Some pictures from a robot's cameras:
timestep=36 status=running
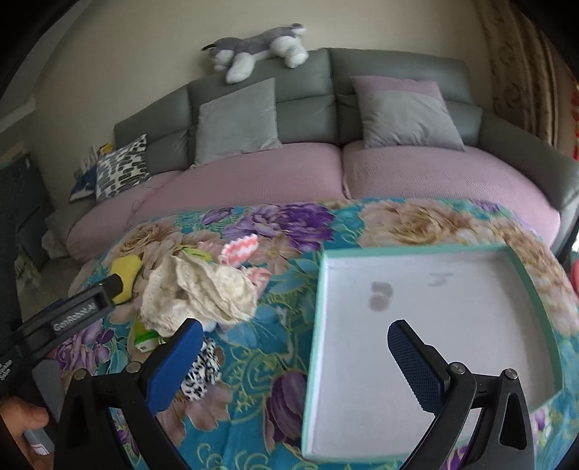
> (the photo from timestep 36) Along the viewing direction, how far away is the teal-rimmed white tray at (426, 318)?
20.7 cm
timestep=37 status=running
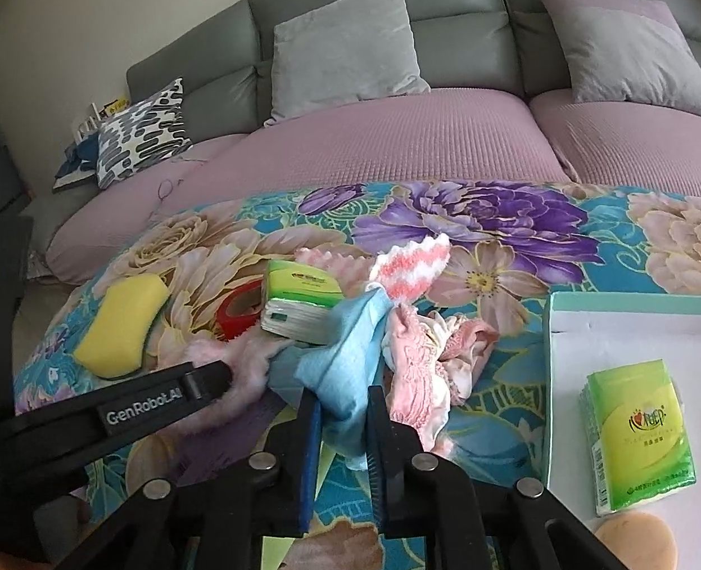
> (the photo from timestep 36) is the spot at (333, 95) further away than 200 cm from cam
no
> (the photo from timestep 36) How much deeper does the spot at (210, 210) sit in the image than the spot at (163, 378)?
43.4 cm
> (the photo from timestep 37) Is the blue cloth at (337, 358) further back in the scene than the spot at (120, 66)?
no
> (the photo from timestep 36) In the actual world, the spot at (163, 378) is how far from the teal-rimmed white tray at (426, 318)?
24.4 cm
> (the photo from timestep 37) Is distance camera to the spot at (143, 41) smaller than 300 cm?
yes
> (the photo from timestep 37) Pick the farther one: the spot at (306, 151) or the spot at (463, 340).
the spot at (306, 151)
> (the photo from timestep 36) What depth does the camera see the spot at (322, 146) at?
80.5 cm
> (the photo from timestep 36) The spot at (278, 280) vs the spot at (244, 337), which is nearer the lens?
the spot at (244, 337)
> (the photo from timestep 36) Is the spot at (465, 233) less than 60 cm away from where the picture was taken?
yes
